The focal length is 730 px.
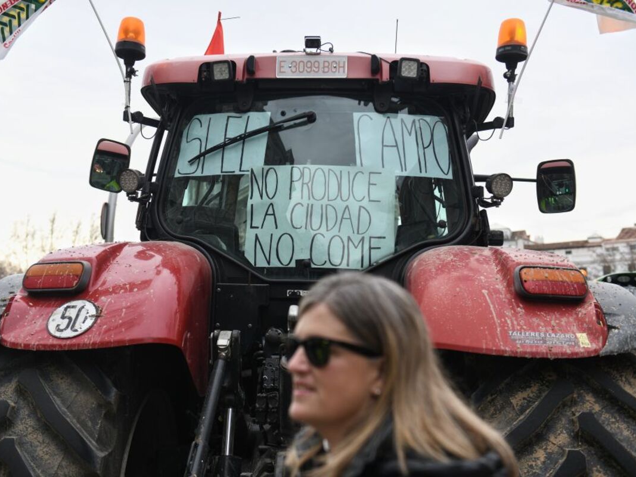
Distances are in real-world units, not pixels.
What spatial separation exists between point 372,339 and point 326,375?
0.12m

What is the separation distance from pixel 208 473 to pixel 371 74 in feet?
6.72

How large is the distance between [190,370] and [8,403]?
712 mm

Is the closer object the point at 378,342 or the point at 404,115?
the point at 378,342

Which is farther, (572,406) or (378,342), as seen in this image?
(572,406)

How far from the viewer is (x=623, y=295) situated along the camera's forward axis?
2914 mm

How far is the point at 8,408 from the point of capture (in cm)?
258

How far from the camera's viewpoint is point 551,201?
4.00m

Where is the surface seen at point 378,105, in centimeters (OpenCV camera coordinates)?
(31, -68, 372)

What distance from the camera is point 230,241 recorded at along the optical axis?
3547 millimetres

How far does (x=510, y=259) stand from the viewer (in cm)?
279

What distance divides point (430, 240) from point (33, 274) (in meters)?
1.81

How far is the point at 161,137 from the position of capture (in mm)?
4035

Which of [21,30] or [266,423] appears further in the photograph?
[21,30]

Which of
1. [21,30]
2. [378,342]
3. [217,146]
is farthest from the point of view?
[21,30]

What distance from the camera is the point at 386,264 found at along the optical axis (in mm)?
3444

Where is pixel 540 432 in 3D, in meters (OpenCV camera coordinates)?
(0.76, 0.66, 2.48)

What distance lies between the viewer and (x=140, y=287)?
282 cm

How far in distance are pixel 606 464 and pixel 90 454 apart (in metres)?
1.77

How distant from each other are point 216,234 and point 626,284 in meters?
7.07

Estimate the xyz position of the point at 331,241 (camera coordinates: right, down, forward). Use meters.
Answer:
(0.06, 0.02, 3.43)

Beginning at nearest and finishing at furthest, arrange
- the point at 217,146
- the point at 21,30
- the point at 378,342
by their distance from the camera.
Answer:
the point at 378,342
the point at 217,146
the point at 21,30

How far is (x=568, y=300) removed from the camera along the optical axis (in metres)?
2.64
